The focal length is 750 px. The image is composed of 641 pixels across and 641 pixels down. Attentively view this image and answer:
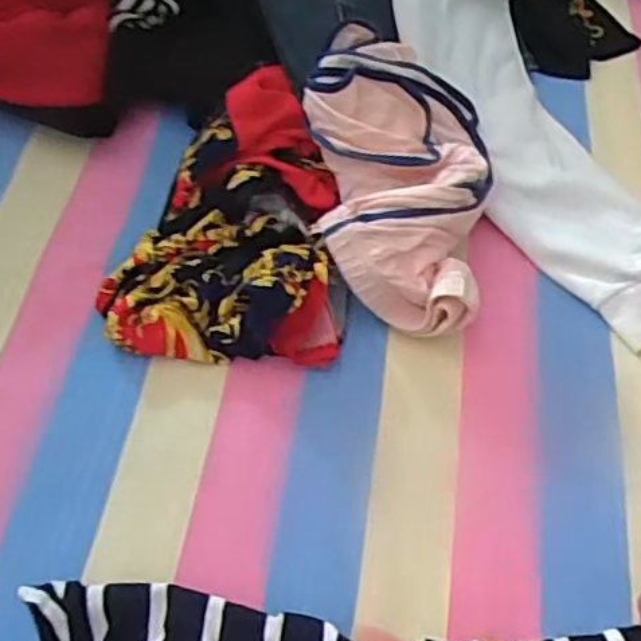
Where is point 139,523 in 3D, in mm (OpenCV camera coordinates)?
(-113, 126, 476)

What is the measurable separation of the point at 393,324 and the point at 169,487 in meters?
0.192

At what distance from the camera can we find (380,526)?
0.523 m

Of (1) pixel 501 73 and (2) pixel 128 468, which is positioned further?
(1) pixel 501 73

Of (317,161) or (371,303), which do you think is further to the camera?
(317,161)

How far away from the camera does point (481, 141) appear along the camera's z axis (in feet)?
2.010

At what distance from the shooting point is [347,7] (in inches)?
24.30

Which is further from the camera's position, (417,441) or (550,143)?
(550,143)

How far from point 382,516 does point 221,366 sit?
0.506 feet

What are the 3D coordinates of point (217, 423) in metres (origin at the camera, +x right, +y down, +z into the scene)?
(-0.070, 0.070, 0.516)

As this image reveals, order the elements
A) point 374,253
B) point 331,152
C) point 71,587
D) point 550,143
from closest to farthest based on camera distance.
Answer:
1. point 71,587
2. point 374,253
3. point 331,152
4. point 550,143

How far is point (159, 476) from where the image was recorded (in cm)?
49.8

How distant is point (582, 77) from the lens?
0.701m

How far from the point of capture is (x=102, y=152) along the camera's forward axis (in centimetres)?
63.9

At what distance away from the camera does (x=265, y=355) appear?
1.761 ft

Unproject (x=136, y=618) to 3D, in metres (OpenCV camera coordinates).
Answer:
(-0.105, 0.171, 0.440)

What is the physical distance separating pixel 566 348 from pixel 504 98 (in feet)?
0.777

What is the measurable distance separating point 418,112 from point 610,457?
11.81 inches

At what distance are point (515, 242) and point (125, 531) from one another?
0.351 metres

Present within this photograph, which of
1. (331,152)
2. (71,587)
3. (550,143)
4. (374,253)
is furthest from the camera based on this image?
(550,143)

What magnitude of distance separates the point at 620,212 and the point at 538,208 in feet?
0.232

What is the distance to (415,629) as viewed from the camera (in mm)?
500

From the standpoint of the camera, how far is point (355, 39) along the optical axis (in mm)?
609
